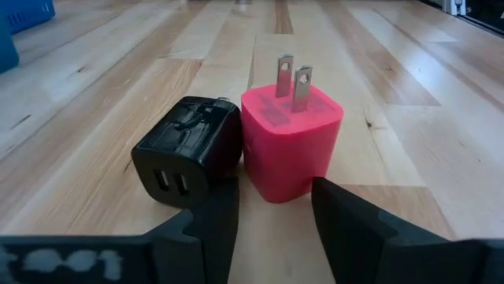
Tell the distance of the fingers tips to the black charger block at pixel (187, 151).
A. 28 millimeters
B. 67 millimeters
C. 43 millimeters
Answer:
C. 43 millimeters
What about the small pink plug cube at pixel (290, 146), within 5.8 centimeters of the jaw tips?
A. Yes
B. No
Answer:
A. Yes
